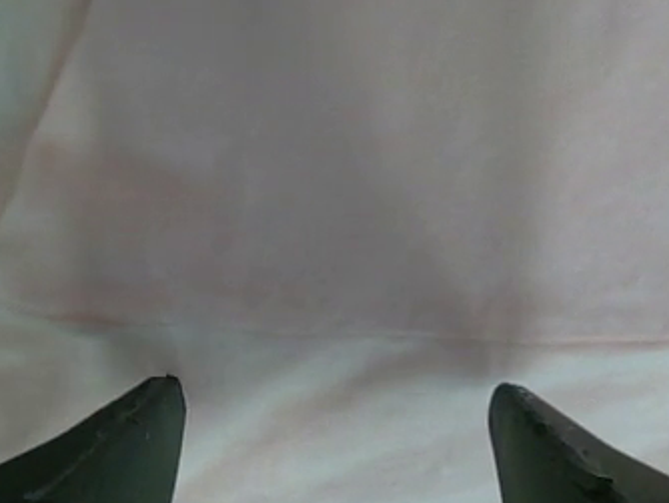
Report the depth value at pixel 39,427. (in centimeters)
I'd say 16.9 centimeters.
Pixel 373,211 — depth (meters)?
Maybe 0.146 meters.
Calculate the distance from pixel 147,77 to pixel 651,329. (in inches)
Roughly 4.5 inches in a straight line.
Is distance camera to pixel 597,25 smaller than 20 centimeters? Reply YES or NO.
YES.
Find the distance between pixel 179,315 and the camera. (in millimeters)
Its depth is about 156 millimeters.
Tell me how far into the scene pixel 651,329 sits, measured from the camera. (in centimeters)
16.4 centimeters, roughly.
